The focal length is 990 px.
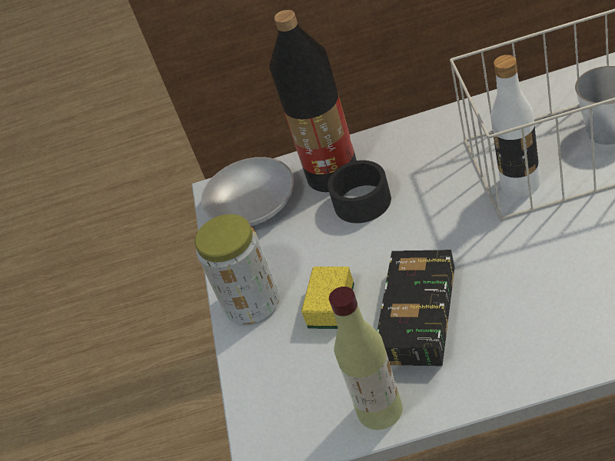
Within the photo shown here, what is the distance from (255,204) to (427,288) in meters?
0.379

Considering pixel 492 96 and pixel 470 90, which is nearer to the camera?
pixel 492 96

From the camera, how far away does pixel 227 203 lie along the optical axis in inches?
64.51

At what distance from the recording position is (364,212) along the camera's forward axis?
4.993 ft

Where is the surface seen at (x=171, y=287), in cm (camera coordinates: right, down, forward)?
(-37.7, 15.9, 276.3)

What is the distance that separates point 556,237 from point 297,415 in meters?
0.450

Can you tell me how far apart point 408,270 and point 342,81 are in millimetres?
607

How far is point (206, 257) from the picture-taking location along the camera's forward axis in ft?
4.446

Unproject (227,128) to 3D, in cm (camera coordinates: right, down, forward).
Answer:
(-15.3, -19.6, 191.7)

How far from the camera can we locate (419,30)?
6.046ft

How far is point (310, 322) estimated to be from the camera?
140.3 cm

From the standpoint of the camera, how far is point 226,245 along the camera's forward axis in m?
1.354

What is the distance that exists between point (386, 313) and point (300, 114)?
0.343 metres

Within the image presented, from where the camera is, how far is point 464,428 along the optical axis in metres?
1.249

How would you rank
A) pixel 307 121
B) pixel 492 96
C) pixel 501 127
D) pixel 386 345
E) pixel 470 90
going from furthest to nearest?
pixel 470 90 > pixel 492 96 > pixel 307 121 > pixel 501 127 > pixel 386 345

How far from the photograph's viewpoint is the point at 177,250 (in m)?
2.863

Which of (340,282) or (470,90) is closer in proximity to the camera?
(340,282)
